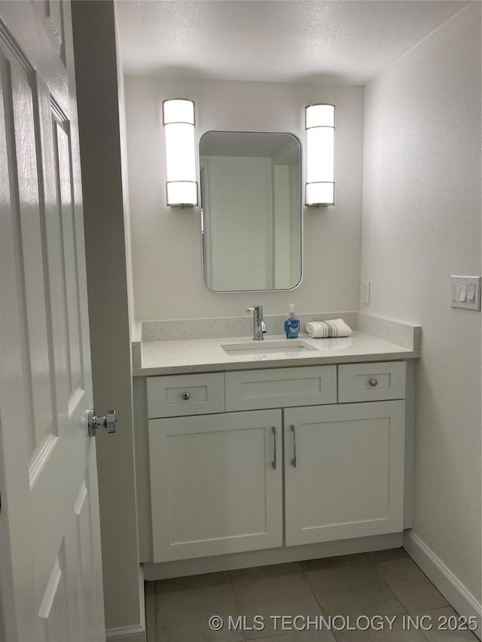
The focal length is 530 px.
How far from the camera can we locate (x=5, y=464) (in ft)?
1.95

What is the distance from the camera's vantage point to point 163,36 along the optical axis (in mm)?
1938

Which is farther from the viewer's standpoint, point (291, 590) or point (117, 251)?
point (291, 590)

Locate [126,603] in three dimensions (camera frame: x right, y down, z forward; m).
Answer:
(-0.38, 0.94, 1.74)

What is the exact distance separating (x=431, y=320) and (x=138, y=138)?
150 centimetres

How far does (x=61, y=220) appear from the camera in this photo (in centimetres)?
97

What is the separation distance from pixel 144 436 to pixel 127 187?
103 centimetres

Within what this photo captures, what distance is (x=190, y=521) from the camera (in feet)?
6.72

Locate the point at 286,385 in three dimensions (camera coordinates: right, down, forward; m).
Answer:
(0.18, 0.26, 2.07)

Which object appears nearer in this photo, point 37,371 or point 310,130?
point 37,371

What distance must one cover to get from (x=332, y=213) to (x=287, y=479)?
130cm

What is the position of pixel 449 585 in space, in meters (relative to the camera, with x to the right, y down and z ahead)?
(0.77, 0.98, 1.95)

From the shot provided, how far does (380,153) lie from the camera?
2402 mm

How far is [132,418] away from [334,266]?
53.4 inches

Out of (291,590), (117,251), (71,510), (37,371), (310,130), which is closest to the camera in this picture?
(37,371)

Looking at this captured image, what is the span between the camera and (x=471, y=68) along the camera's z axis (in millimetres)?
1733

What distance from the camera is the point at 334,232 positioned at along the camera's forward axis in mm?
2625

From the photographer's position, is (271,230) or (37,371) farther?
(271,230)

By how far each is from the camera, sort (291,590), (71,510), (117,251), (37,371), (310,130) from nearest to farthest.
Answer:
(37,371), (71,510), (117,251), (291,590), (310,130)

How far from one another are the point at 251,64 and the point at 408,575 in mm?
2213

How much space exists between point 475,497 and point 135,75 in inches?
86.0

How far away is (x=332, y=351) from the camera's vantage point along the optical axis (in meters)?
2.16

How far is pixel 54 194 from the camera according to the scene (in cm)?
91
